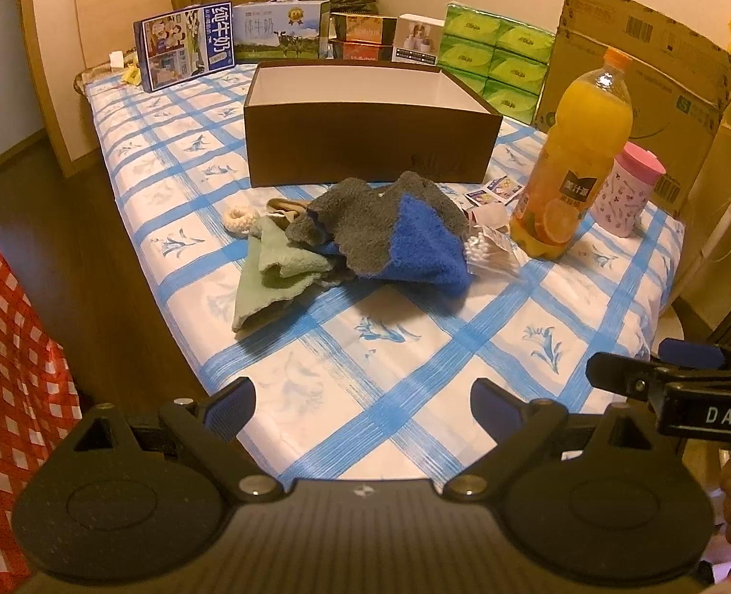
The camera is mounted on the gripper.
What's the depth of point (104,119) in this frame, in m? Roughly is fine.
~0.64 m.

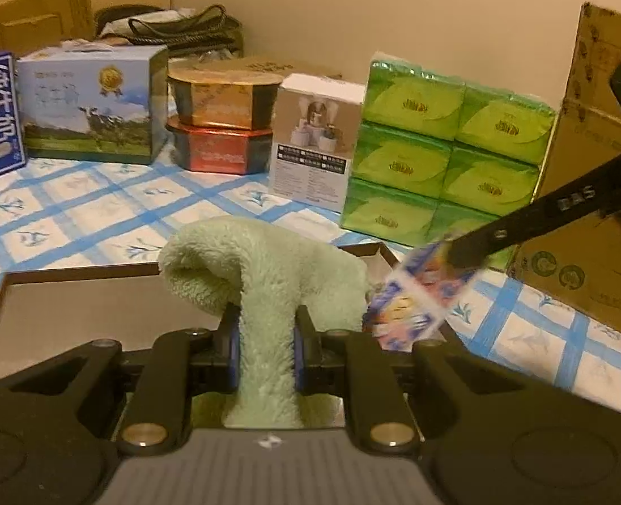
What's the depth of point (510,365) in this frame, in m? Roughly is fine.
~0.44 m.

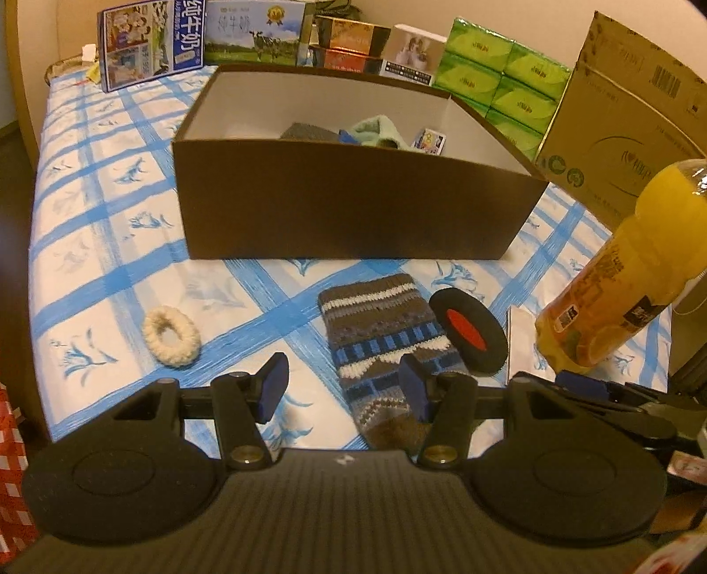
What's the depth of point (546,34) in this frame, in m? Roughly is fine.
~0.74 m.

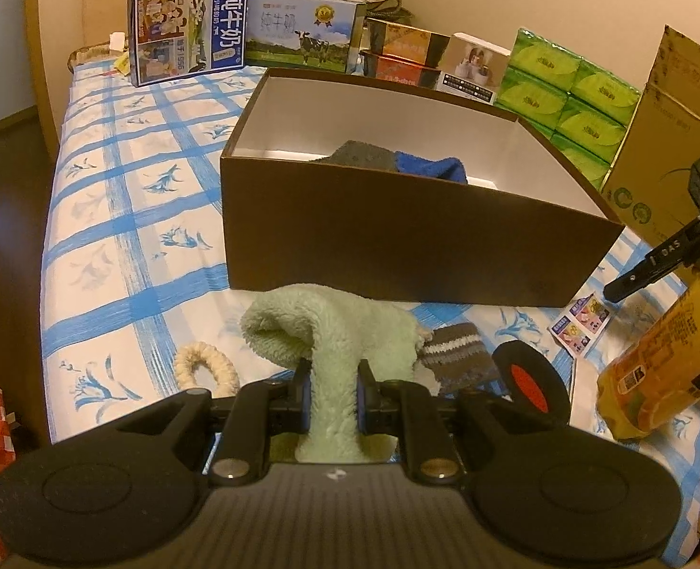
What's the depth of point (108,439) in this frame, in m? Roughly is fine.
~0.06 m.

